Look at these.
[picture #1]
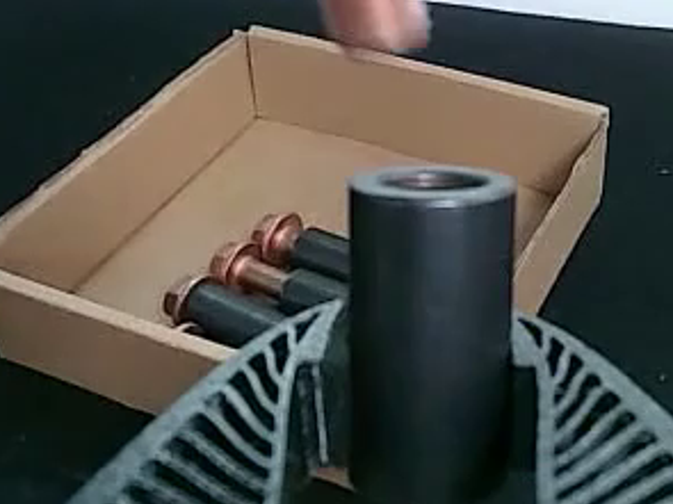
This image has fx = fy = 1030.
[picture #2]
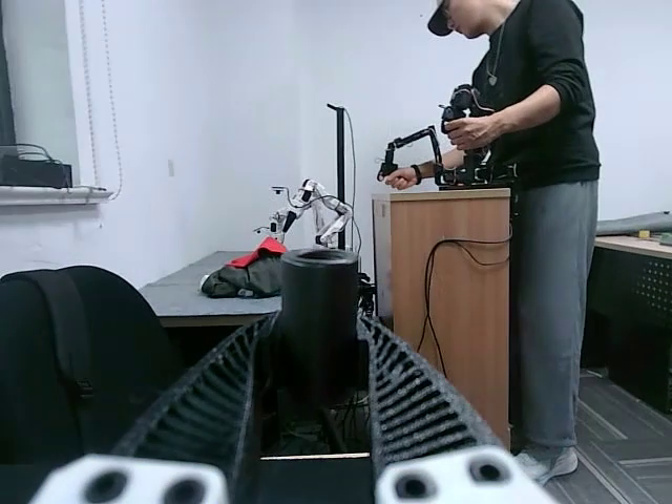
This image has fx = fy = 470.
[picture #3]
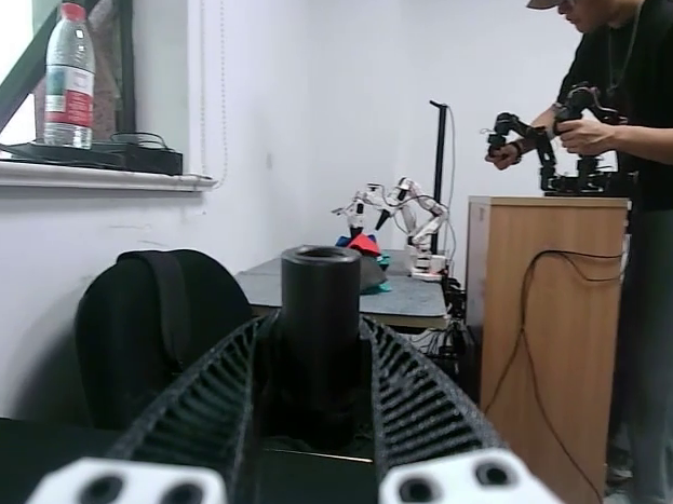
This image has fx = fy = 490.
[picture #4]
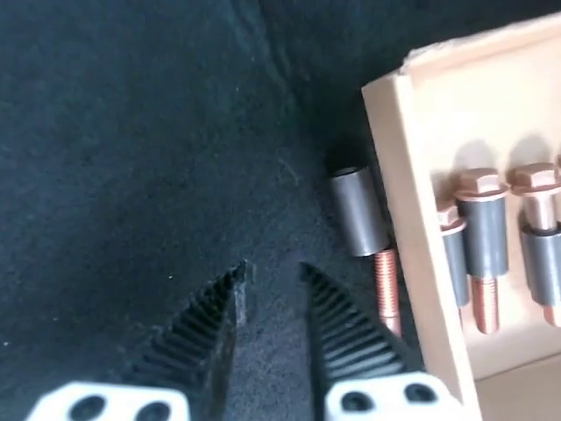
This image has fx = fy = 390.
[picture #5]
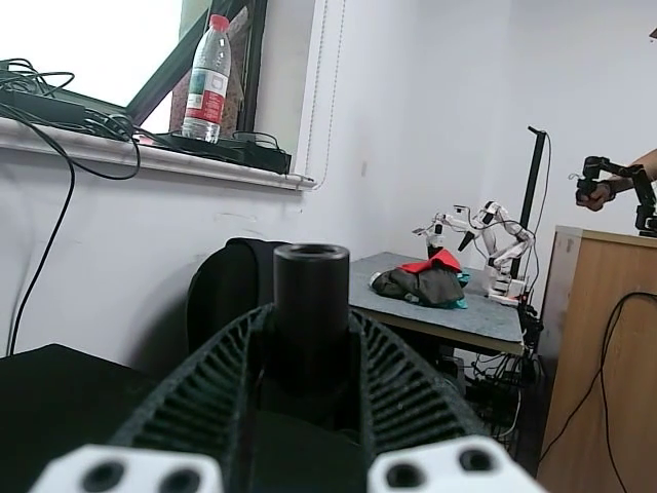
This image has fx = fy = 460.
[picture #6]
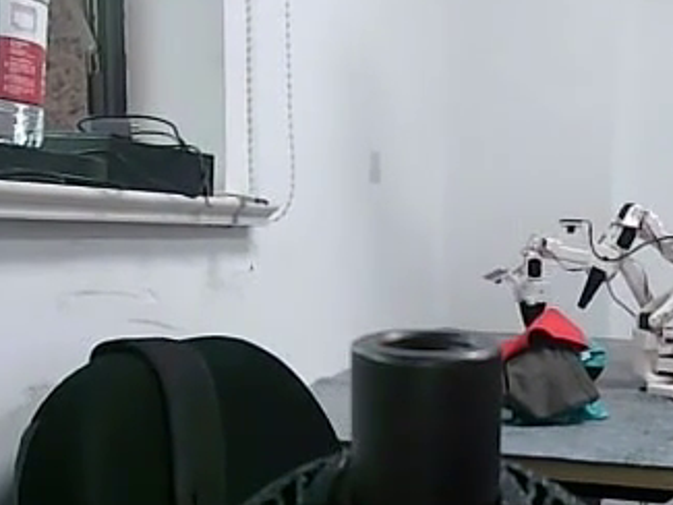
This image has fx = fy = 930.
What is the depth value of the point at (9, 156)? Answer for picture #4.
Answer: The depth of the point at (9, 156) is 6.3 inches.
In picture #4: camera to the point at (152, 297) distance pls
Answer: The range from the camera to the point at (152, 297) is 7.0 inches.
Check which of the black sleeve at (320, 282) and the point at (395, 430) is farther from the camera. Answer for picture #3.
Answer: Looking at the black sleeve at (320, 282) and the point at (395, 430), the one further back is the black sleeve at (320, 282).
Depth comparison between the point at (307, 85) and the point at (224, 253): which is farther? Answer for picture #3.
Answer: Between the point at (307, 85) and the point at (224, 253), the object deeper in the scene is the point at (307, 85).
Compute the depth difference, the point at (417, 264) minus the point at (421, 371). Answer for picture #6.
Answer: Behind the point at (421, 371), at a greater camera distance, sits the point at (417, 264), by 67.9 inches.
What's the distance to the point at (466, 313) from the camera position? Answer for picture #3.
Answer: The depth of the point at (466, 313) is 58.9 inches.
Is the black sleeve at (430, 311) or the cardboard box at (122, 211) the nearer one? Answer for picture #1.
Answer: When the black sleeve at (430, 311) and the cardboard box at (122, 211) are compared by distance to the camera, the closer is the black sleeve.
